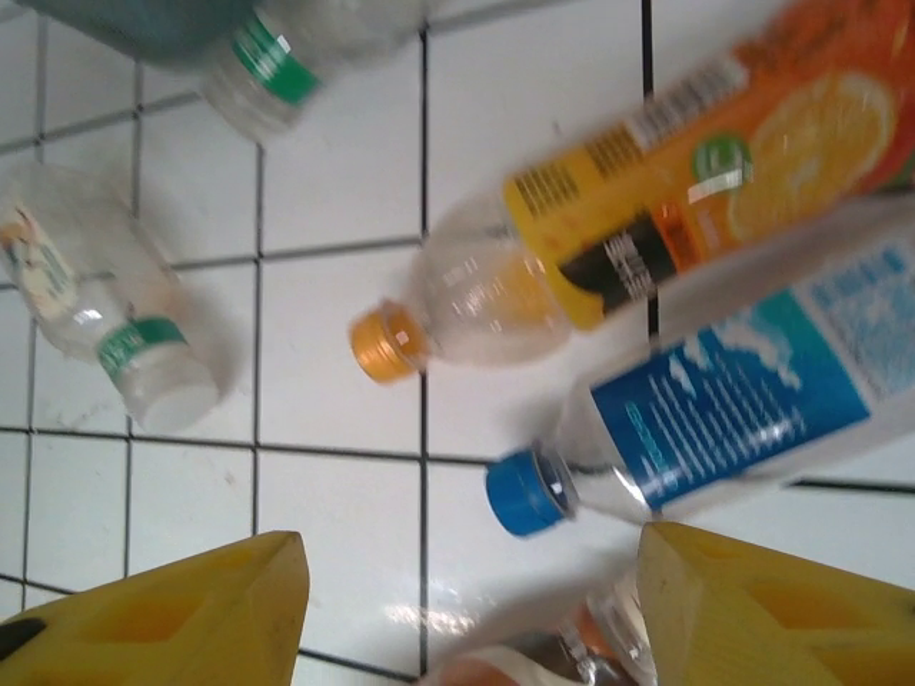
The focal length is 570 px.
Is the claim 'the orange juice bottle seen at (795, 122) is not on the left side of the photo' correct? Yes.
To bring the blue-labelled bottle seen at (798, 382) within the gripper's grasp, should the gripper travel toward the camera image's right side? Yes.
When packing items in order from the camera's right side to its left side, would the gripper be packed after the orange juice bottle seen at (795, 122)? Yes.
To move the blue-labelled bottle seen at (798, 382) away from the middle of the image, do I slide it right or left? Right.
